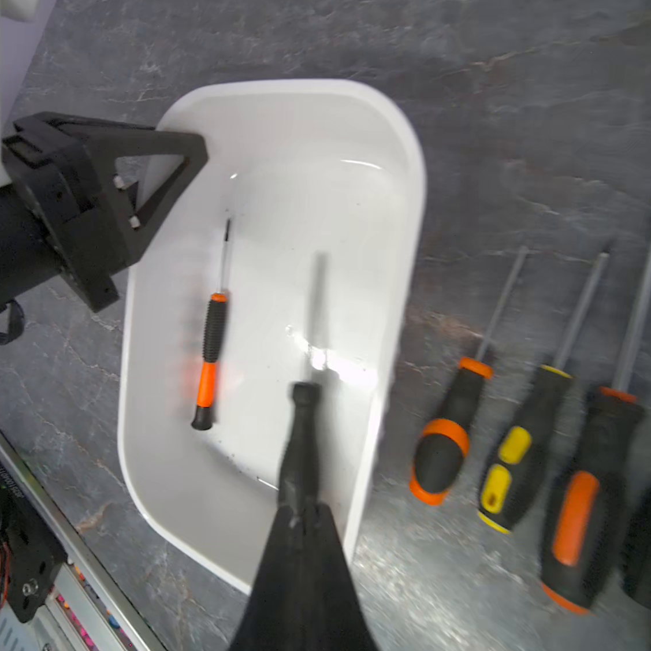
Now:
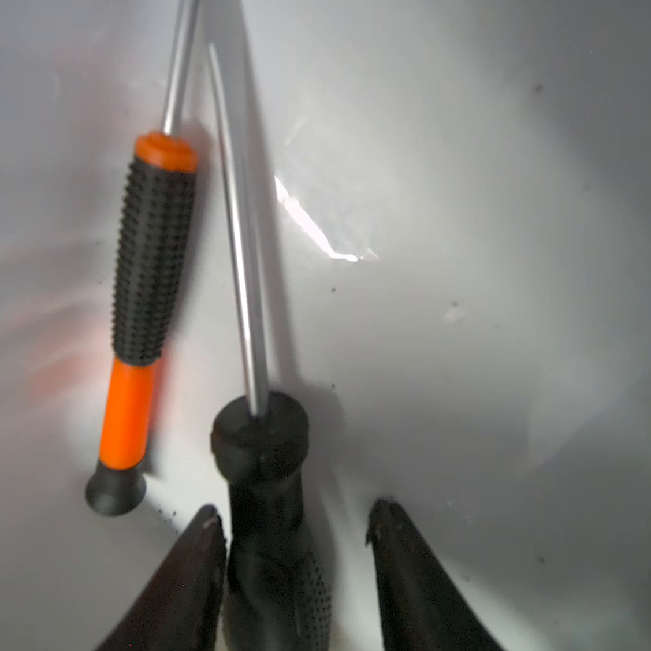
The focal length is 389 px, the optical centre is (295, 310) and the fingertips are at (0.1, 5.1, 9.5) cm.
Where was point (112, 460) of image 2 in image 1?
[202, 402]
